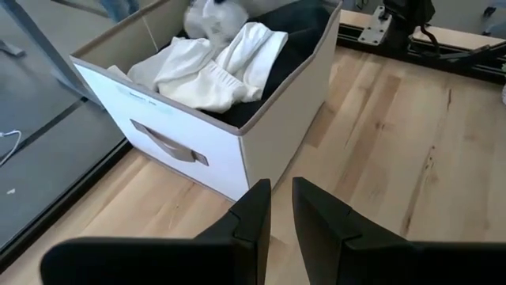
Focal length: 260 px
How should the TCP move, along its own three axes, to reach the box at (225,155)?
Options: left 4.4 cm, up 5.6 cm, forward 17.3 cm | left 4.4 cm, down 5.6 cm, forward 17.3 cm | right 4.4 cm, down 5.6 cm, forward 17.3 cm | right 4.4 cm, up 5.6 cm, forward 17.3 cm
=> left 4.4 cm, down 5.6 cm, forward 17.3 cm
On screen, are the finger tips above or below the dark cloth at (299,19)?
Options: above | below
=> below
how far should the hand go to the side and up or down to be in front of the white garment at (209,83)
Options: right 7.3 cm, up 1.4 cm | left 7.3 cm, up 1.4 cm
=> left 7.3 cm, up 1.4 cm
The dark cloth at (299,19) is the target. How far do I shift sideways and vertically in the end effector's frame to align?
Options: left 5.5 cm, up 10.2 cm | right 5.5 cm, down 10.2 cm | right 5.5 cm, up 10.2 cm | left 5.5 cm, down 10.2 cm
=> right 5.5 cm, up 10.2 cm
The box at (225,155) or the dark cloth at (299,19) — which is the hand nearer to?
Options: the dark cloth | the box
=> the box
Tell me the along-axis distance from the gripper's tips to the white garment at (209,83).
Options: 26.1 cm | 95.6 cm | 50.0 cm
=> 26.1 cm
